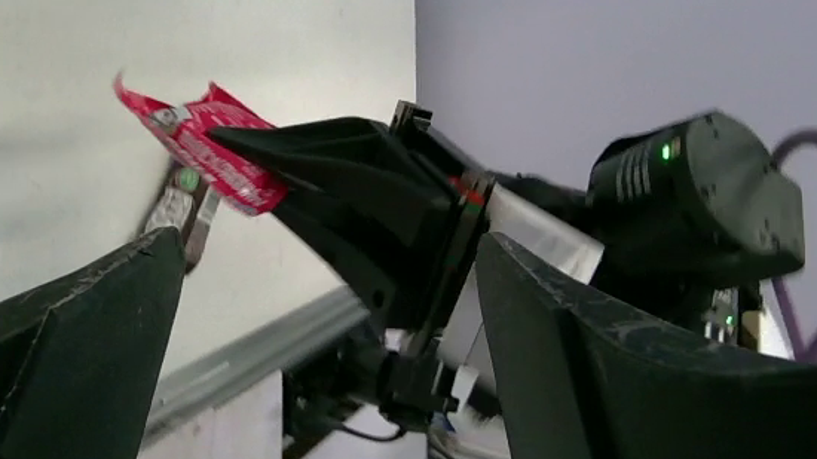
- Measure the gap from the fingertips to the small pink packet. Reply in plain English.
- I estimate 4.4 in.
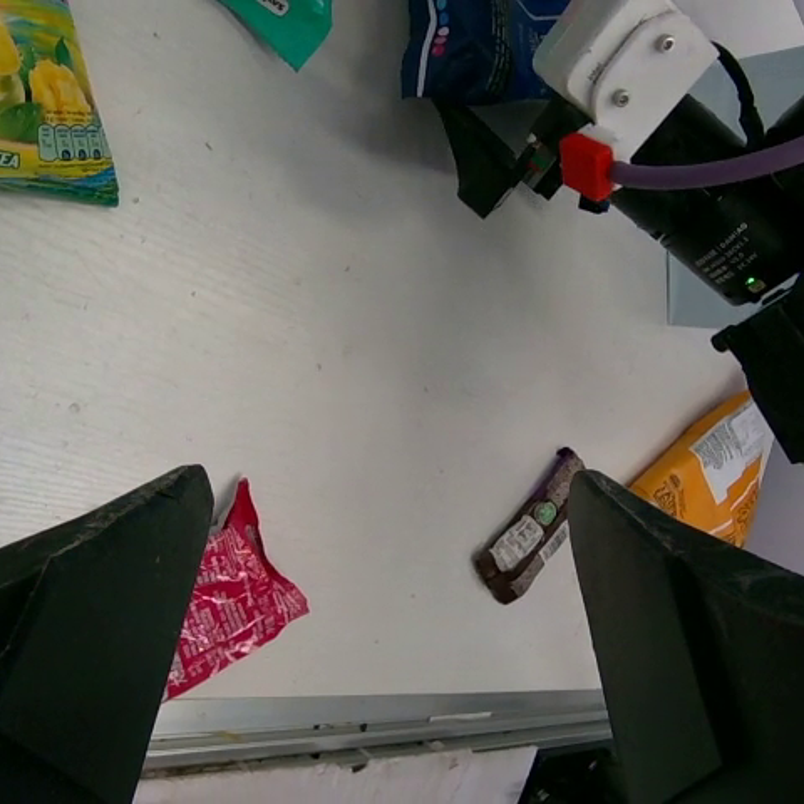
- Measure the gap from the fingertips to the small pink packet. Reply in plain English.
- I estimate 8.2 in.
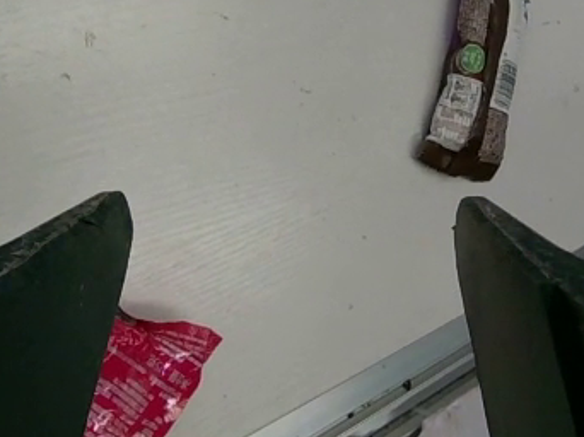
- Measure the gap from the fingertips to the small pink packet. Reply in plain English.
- I estimate 6.4 in.
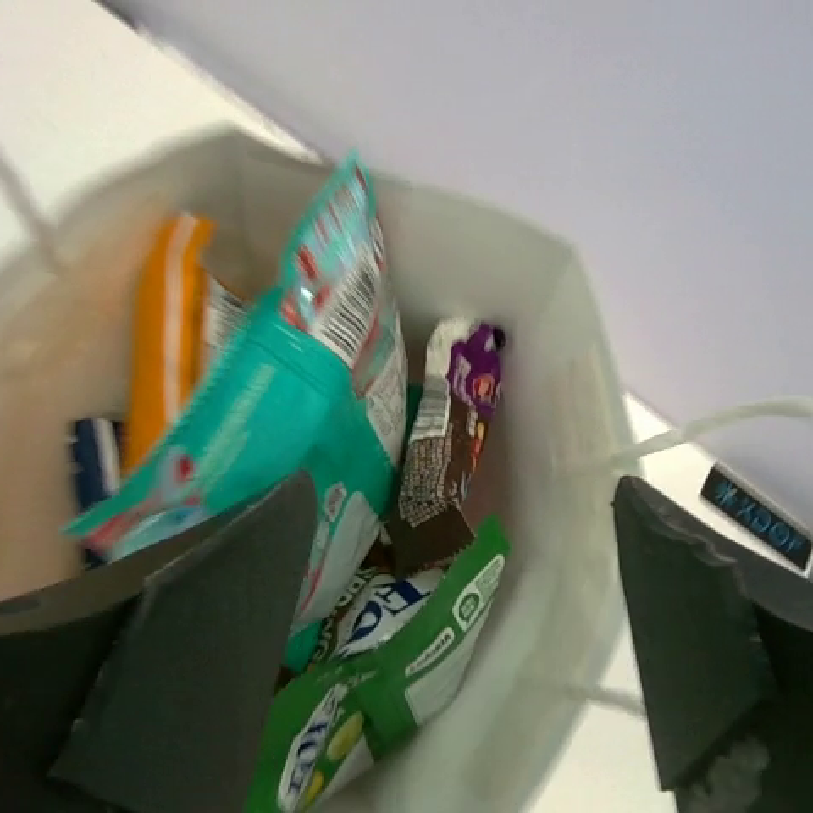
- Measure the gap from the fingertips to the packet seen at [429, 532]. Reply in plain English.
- I estimate 3.9 in.
